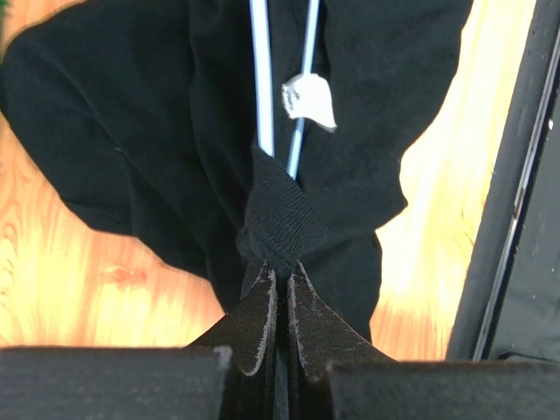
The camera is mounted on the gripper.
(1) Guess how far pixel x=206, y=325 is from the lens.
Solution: About 36.6 cm from the camera.
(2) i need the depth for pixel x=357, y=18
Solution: It's roughly 29.7 cm from the lens.
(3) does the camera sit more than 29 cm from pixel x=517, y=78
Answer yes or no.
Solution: yes
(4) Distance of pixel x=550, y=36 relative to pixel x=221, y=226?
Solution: ~32.8 cm
